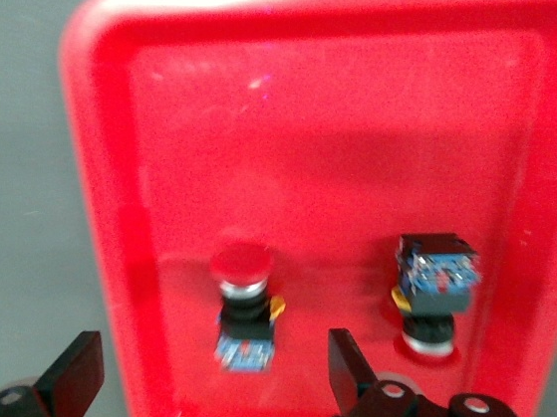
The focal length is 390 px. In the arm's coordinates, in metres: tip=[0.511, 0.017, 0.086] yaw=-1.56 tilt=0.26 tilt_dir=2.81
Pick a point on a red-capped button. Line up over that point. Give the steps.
Red-capped button: pixel (243, 264)
Spot straight below the gripper: (234, 271)
Gap right in the image ~ 0.005 m
Gap up in the image ~ 0.002 m
Image right, in the arm's axes = (cos(yaw), sin(yaw)) = (cos(-1.56), sin(-1.56)) = (0.011, -1.000)
Image up, in the arm's axes = (-sin(yaw), cos(yaw)) = (1.000, 0.011)
Move = gap right * image right + gap up * image up = 0.005 * (0.011, -1.000) + 0.002 * (1.000, 0.011) = (0.002, -0.005) m
Goal = tip + move = (0.511, 0.017) + (0.002, -0.005) = (0.513, 0.012) m
Length of the move = sqrt(0.002**2 + (-0.005)**2) = 0.005 m
Already lined up (within 0.02 m)? 0.005 < 0.02, so yes
